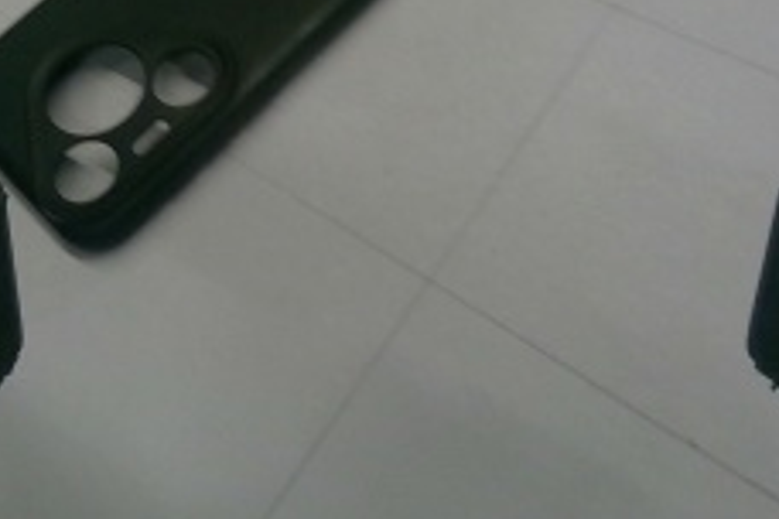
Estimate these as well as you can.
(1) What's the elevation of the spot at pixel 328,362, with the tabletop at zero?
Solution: ~0.0cm
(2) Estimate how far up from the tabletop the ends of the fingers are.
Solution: ~7.0cm
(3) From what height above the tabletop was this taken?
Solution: ~17.4cm
